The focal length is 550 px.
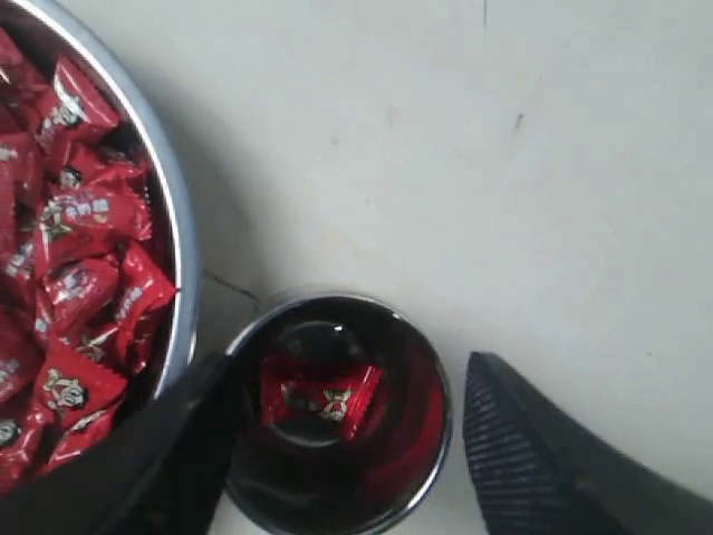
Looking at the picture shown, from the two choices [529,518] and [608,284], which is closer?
[529,518]

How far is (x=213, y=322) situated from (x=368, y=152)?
9.6 centimetres

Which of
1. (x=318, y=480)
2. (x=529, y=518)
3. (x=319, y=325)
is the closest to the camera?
(x=529, y=518)

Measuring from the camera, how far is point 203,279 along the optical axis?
8.82 inches

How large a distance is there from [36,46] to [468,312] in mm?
195

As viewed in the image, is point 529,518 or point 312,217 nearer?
point 529,518

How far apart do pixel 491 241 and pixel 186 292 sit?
13.0 centimetres

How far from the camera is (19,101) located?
0.650 feet

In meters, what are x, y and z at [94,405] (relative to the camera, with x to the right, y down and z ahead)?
(-0.091, 0.048, 0.195)

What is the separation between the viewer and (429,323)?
0.235 m

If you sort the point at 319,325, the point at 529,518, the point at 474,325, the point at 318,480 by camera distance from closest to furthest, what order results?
the point at 529,518 → the point at 318,480 → the point at 319,325 → the point at 474,325

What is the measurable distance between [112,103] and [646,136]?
22.7 centimetres

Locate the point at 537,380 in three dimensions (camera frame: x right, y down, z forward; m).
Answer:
(0.078, 0.048, 0.240)

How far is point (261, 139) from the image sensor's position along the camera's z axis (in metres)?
0.230

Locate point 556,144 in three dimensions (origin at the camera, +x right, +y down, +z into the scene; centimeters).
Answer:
(9.0, -5.5, 24.6)

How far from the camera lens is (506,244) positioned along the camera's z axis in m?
0.241

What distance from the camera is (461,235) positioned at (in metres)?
0.239

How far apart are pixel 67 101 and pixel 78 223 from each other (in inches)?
1.84

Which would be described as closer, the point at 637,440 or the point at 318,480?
the point at 318,480

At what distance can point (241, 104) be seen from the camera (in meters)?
0.230

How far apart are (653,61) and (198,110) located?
0.207 meters

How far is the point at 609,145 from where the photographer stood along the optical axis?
249 millimetres

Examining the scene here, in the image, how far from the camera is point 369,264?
9.19 inches
